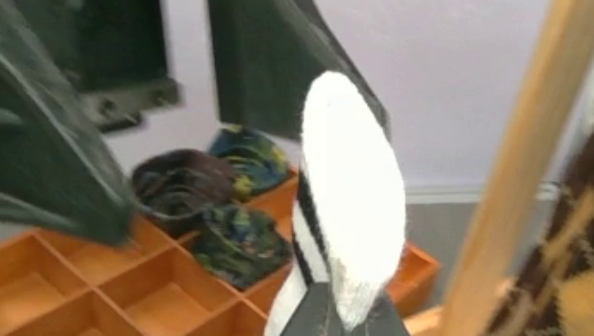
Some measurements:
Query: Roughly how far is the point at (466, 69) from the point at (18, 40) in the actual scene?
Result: 0.727 m
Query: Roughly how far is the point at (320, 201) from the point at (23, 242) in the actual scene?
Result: 0.553 m
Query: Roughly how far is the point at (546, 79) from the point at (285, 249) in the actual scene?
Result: 0.289 m
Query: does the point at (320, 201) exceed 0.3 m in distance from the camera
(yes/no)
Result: no
